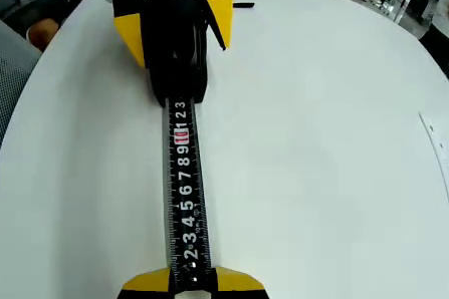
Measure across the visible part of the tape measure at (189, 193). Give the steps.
True size ≈ 2.2 cm
Edges: (167, 195), (203, 192)
Size in the image = √((203 - 167)² + (195 - 192)²) = 36 px
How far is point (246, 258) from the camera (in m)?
0.126
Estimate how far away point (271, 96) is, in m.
0.174
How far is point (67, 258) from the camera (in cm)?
12.6
